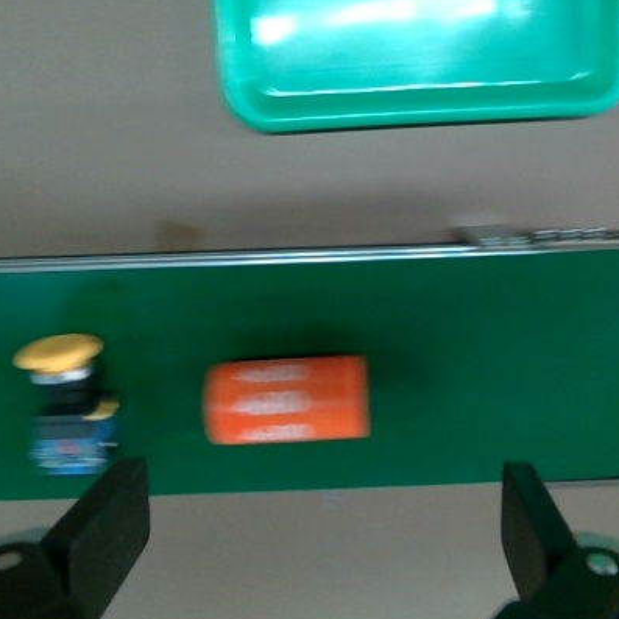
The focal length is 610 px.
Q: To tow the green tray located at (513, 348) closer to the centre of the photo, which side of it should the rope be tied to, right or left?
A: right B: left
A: B: left
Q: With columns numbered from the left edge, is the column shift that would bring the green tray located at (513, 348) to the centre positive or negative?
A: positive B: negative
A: B: negative
